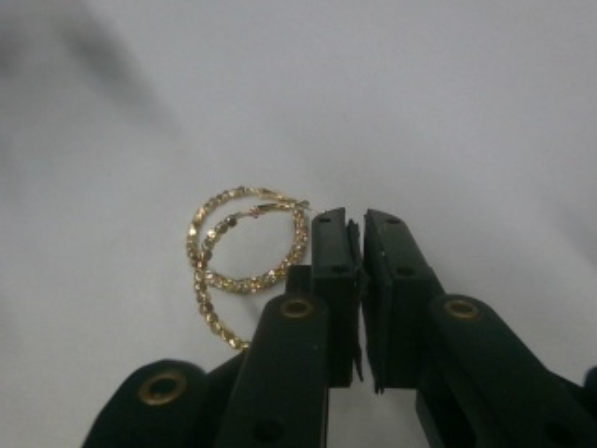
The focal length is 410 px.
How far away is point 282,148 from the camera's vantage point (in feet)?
0.553

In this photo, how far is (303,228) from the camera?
5.86 inches

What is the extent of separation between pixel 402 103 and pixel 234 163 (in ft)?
0.257

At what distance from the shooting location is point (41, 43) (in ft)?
0.689

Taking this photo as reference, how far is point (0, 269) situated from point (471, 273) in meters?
0.166

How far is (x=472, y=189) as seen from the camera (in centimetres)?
15.4

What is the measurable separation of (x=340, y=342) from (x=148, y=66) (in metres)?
0.174

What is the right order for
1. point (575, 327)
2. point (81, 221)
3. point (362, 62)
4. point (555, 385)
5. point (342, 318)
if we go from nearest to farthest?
point (555, 385)
point (342, 318)
point (575, 327)
point (81, 221)
point (362, 62)

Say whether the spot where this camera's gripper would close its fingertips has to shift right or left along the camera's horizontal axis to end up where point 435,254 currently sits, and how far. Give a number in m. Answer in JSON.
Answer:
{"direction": "right", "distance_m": 0.035}

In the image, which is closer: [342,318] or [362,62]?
[342,318]

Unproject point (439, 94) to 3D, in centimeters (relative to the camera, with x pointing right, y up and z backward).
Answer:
(6.4, 5.8, -18.0)

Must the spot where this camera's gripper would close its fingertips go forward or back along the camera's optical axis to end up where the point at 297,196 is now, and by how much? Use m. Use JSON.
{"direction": "forward", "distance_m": 0.045}

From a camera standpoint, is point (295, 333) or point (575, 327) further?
point (575, 327)

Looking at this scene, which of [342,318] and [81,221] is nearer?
[342,318]

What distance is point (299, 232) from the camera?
0.148 metres

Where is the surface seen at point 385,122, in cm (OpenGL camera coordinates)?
(3.8, 4.4, -17.3)

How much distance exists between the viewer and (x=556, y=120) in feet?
0.553

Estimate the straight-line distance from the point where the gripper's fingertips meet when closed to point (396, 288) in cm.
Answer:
3.5

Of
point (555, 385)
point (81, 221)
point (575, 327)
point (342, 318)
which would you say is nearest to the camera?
point (555, 385)

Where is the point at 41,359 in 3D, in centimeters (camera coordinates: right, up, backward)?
(-8.2, -4.3, -13.1)

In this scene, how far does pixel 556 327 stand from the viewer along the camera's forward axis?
0.127m

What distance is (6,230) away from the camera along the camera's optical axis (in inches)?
6.15

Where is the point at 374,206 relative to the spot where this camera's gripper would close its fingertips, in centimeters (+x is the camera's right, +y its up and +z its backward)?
(1.5, 1.5, -4.1)

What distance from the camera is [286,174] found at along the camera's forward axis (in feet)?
0.532

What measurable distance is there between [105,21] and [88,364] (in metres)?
0.179

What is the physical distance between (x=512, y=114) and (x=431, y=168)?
0.048m

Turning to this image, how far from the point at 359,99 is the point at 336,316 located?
126 mm
